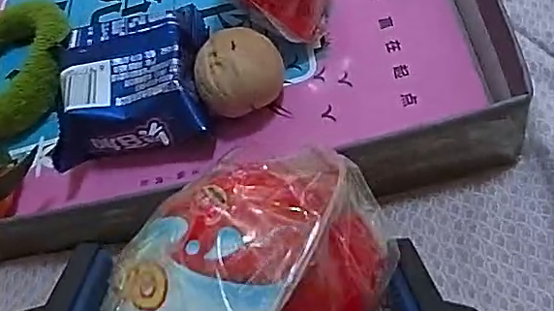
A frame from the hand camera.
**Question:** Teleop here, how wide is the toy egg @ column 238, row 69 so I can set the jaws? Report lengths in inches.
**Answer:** 1.2 inches.

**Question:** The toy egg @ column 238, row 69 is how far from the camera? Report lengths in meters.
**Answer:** 0.207 meters.

